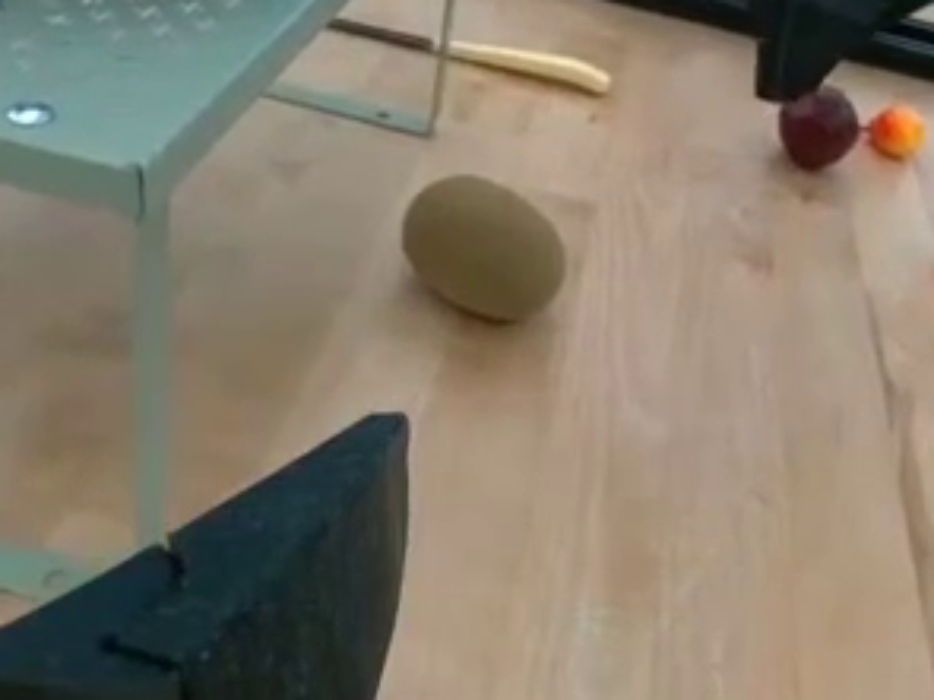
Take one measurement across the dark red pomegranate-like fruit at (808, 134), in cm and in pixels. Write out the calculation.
Actual span ≈ 4.5 cm
Endpoints: (783, 147), (854, 111)
Apparent span = √((854 − 783)² + (147 − 111)²) = 80 px
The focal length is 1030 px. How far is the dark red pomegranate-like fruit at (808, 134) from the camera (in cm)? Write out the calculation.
Distance from the camera = focal length × actual span ÷ apparent span = 1030 × 4.5 ÷ 80 = 57.9 cm
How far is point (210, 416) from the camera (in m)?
0.36
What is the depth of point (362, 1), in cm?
67.0
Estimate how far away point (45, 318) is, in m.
0.38
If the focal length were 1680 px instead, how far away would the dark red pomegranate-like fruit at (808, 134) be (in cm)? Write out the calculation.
Distance from the camera = focal length × actual span ÷ apparent span = 1680 × 4.5 ÷ 80 = 94.5 cm
